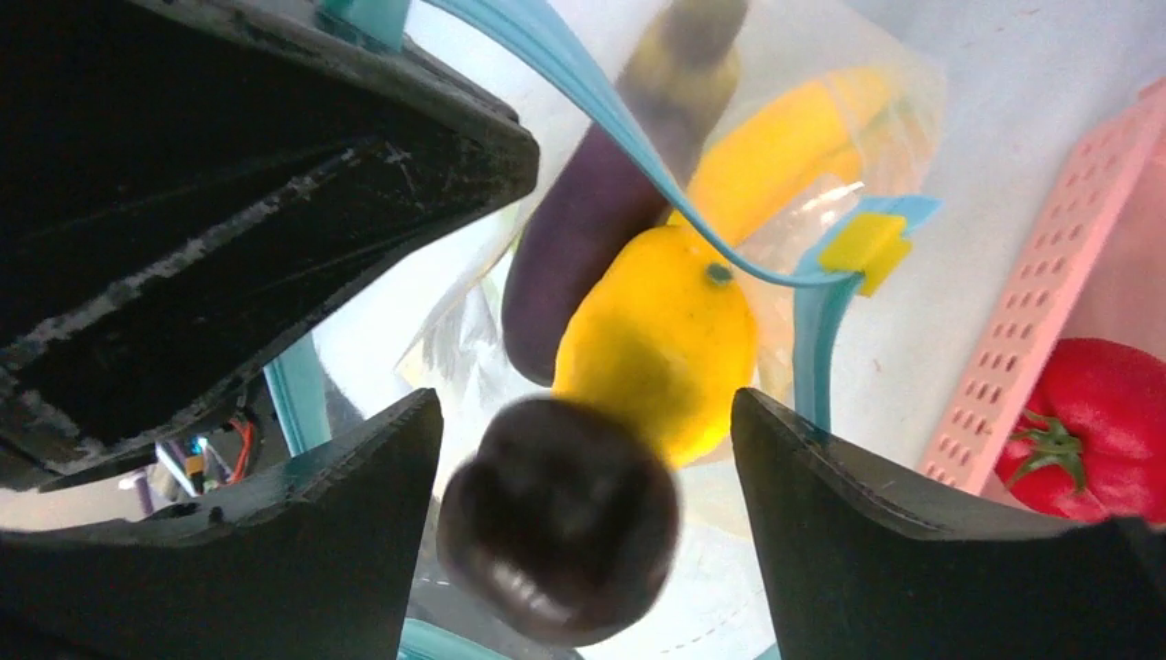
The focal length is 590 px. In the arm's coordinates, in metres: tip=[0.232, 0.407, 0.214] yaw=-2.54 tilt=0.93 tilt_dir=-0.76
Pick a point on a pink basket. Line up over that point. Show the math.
Pink basket: pixel (1111, 179)
Going straight down, the gripper lands at: (604, 393)
Offset right in the picture ≈ 0.177 m
Offset up in the picture ≈ 0.077 m
Picture right, in the arm's axes = (cos(yaw), sin(yaw)) = (cos(-2.54), sin(-2.54)) = (-0.824, -0.566)
Picture up, in the arm's axes = (-sin(yaw), cos(yaw)) = (0.566, -0.824)
Move = offset right × picture right + offset up × picture up = 0.177 × (-0.824, -0.566) + 0.077 × (0.566, -0.824) = (-0.102, -0.164) m
Target = tip + move = (0.232, 0.407) + (-0.102, -0.164) = (0.130, 0.243) m
Distance to move = √((-0.102)² + (-0.164)²) = 0.193 m
Lined up to begin with (within 0.02 m)? 0.193 ≥ 0.02, so no
